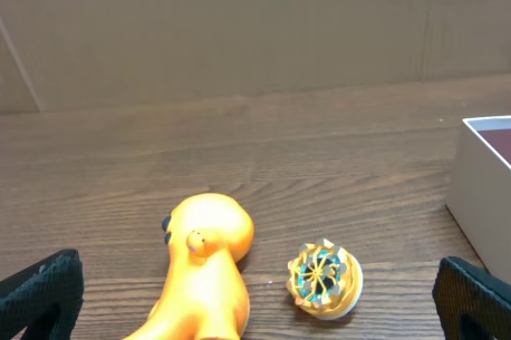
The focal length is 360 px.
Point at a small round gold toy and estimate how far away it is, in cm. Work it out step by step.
Location: (325, 282)
Opposite edges: (296, 259), (355, 303)
Span in the image = √((355 - 296)² + (303 - 259)²) = 74 px
True span ≈ 5.0 cm
Distance = focal length · true span / span in the image = 360 · 5.0 / 74 = 24.3 cm
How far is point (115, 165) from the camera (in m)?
0.46
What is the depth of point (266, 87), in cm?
60.7
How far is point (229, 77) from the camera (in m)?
0.60
